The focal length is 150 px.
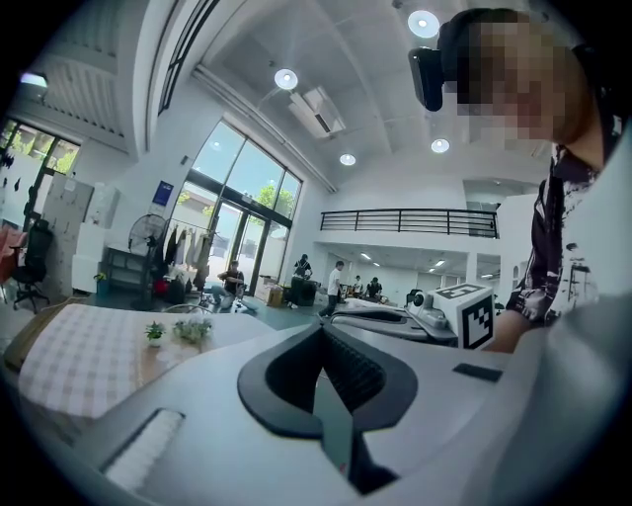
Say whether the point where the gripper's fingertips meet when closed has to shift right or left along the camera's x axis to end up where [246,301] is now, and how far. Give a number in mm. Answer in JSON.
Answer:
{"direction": "left", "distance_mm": 1754}

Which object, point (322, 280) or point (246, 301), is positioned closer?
point (246, 301)

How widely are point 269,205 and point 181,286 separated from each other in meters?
3.32

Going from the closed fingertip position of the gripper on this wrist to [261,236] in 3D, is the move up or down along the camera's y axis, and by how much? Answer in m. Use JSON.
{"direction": "up", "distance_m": 0.447}

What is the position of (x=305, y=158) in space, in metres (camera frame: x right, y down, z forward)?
(-0.408, -3.086, 4.589)

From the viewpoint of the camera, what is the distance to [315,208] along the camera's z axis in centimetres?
594.5

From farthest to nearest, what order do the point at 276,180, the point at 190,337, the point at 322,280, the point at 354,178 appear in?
the point at 322,280 → the point at 354,178 → the point at 276,180 → the point at 190,337

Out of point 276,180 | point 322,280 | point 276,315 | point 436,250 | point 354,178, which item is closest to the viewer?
point 276,315

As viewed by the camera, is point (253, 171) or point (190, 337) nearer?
point (190, 337)

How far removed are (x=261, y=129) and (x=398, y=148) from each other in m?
4.92

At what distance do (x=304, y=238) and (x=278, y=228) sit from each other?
109.2 cm

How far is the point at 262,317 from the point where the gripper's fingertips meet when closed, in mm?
3397

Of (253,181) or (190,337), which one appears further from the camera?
(253,181)

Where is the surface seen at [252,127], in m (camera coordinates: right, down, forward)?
(-1.843, -3.434, 3.312)

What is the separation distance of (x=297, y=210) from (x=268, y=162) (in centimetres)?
194.5

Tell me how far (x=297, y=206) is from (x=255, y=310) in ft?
12.48

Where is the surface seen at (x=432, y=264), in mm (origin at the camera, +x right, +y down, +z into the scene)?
(4683, 611, 5220)

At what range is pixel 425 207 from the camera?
4100 mm

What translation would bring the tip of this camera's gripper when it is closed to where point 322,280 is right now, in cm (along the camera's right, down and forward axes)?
(20.9, 134.6, 658.1)

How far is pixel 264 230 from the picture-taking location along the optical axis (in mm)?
4451

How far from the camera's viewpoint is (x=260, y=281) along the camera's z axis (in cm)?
421.7

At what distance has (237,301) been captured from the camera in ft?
10.56

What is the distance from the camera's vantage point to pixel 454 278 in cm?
601.6

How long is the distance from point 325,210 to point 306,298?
3.75 meters

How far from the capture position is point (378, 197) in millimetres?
5057

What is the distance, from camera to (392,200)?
4.75m

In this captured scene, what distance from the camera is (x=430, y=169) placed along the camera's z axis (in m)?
4.14
